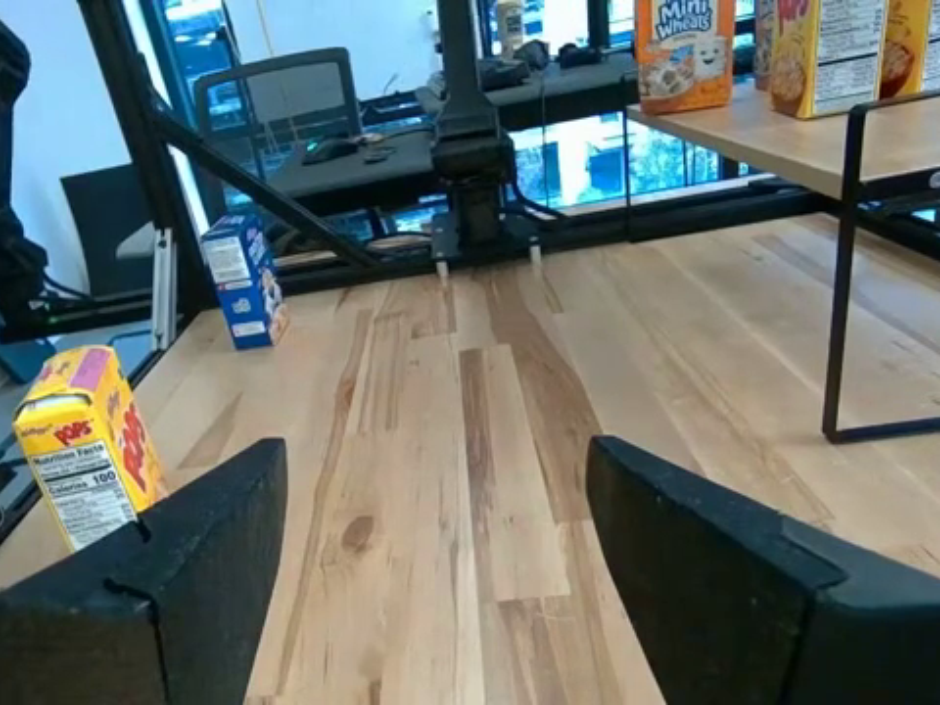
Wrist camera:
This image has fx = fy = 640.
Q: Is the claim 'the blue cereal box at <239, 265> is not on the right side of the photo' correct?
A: yes
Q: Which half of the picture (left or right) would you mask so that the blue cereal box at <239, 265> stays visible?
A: right
